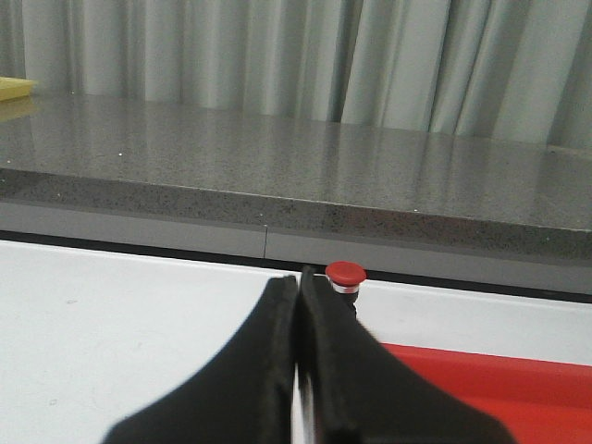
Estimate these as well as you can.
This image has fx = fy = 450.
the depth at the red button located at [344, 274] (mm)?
420 mm.

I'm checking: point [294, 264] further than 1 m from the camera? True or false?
False.

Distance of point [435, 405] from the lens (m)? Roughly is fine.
0.06 m.

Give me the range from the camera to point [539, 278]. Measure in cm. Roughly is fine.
56 cm.

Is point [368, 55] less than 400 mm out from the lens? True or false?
False.

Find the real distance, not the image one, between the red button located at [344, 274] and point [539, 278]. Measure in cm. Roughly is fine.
29 cm.

